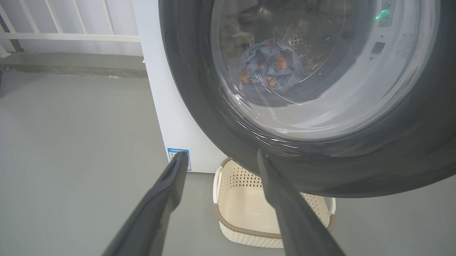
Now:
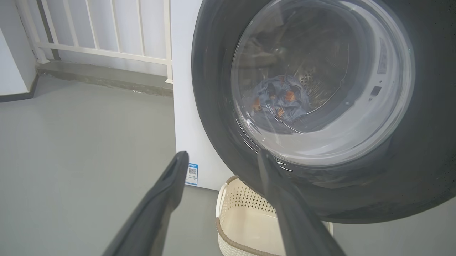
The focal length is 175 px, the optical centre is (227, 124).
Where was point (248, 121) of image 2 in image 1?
[238, 97]
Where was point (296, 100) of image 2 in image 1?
[288, 67]
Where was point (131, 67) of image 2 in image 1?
[103, 50]
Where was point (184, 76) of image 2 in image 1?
[156, 50]
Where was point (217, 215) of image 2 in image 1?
[215, 201]
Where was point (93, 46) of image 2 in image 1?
[55, 30]
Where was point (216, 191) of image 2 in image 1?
[212, 174]
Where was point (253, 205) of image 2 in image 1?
[252, 184]
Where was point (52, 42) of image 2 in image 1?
[8, 31]
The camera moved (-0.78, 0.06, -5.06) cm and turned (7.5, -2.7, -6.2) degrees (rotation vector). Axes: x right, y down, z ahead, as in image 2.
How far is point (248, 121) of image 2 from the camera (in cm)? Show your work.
Match in image 1: (238, 97)
Lens distortion: small
Without the rotation = (238, 97) rotated by (-7.5, 2.7, 6.2) degrees = (248, 122)
Shift in y = 122 - 121 = 1 px, too small to triangulate
Depth by eye: about 46.3 cm
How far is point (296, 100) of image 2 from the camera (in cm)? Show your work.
Match in image 1: (288, 67)
Lens distortion: small
Without the rotation = (288, 67) rotated by (-7.5, 2.7, 6.2) degrees = (300, 98)
Shift in x = 300 - 296 = 4 px, too small to triangulate
Depth by eye: about 49.9 cm
